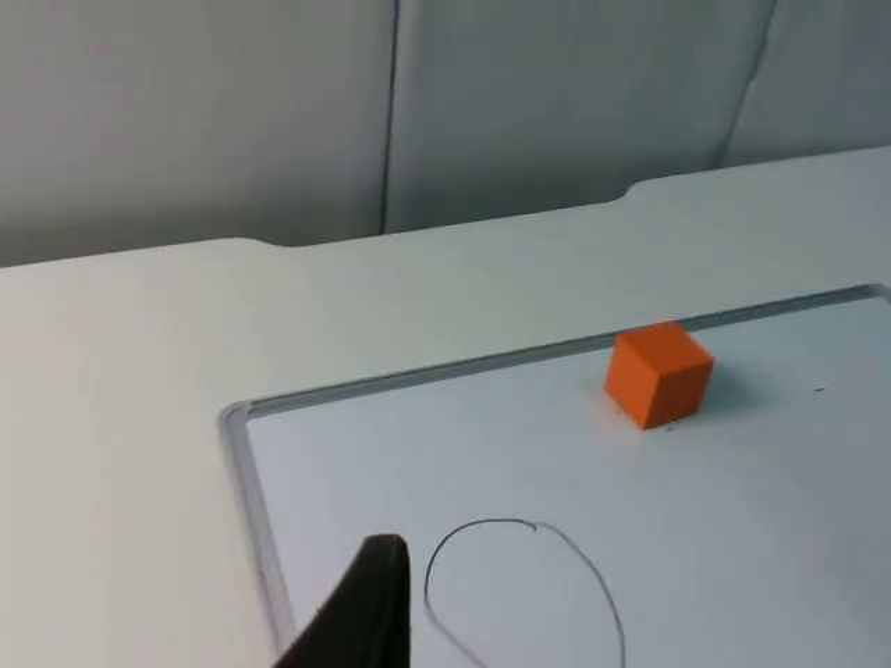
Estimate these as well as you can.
The orange cube near (657, 376) has a width of 8cm.
The range from the camera to the whiteboard near (731, 522) is 55cm.
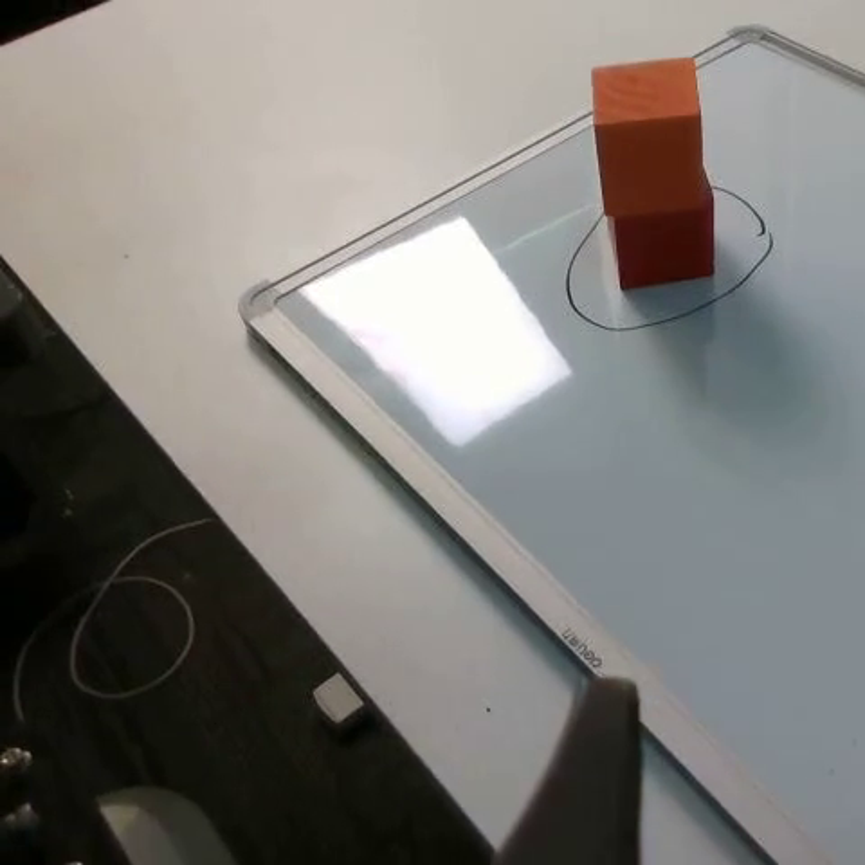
The range from the camera to the whiteboard near (822, 491) is 48cm.
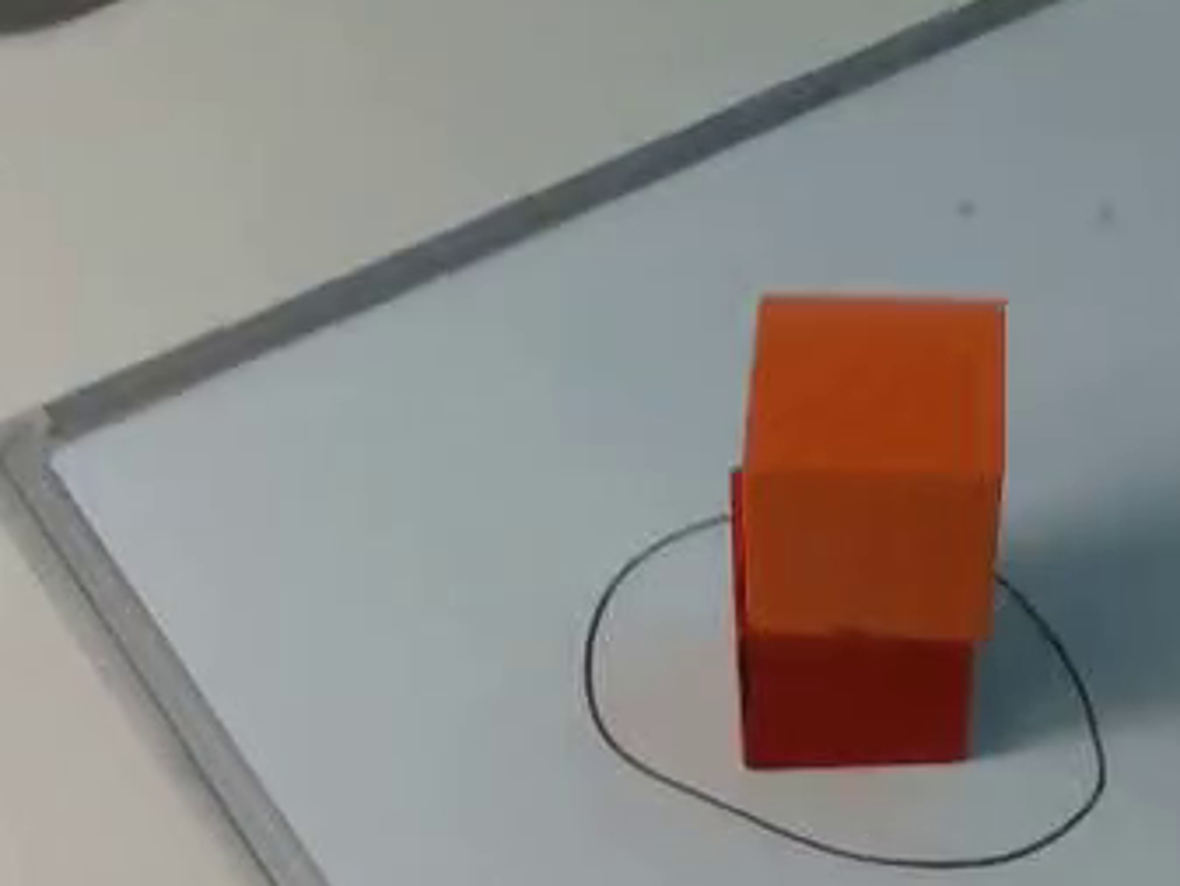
The range from the camera to the orange cube near (877, 397) is 41cm.
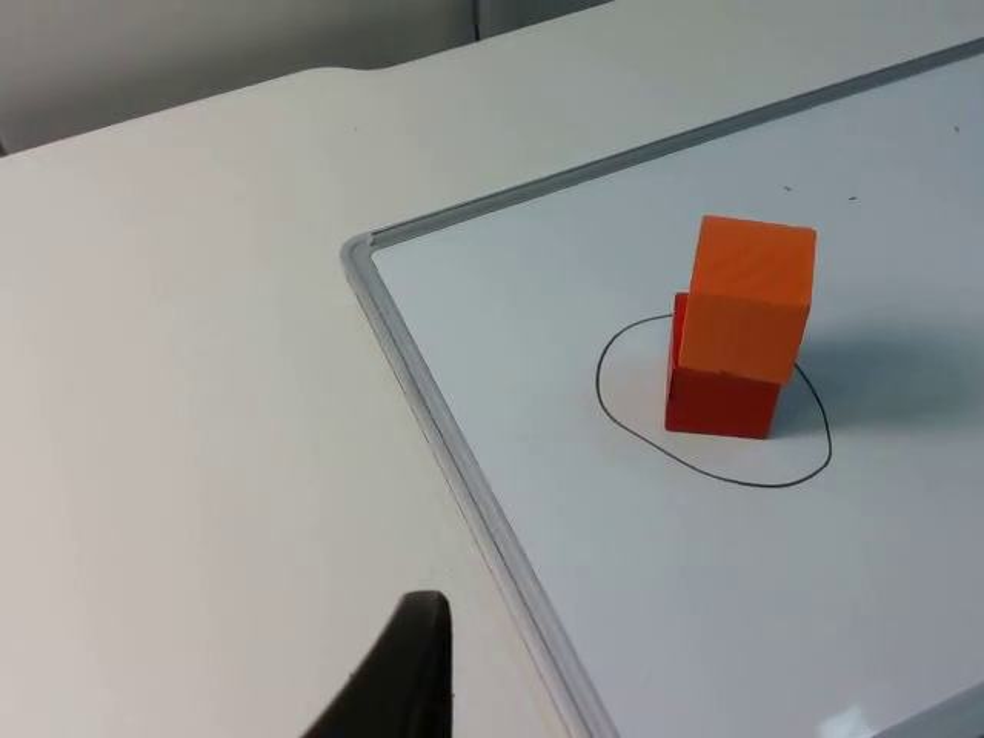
The range from the camera to the whiteboard near (692, 606) is 41cm.
